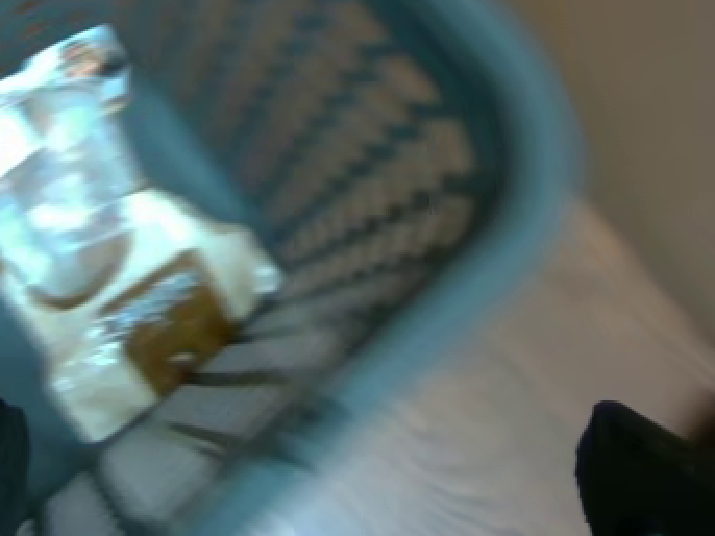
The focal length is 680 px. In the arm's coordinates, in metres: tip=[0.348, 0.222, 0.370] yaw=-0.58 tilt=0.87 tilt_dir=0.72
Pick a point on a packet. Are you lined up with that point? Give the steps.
Packet: at (130, 280)
Going straight down, the gripper lands at: (120, 444)
Gap right in the picture ≈ -0.002 m
Gap up in the picture ≈ 0.092 m
Picture right, in the arm's axes = (cos(yaw), sin(yaw)) = (cos(-0.58), sin(-0.58)) = (0.836, -0.548)
Picture up, in the arm's axes = (-sin(yaw), cos(yaw)) = (0.548, 0.836)
Move = gap right × picture right + gap up × picture up = -0.002 × (0.836, -0.548) + 0.092 × (0.548, 0.836) = (0.049, 0.078) m
New position = tip + move = (0.348, 0.222) + (0.049, 0.078) = (0.397, 0.300) m
Distance to move = √(0.049² + 0.078²) = 0.092 m
Lined up (within 0.02 m)? 0.092 ≥ 0.02, so no
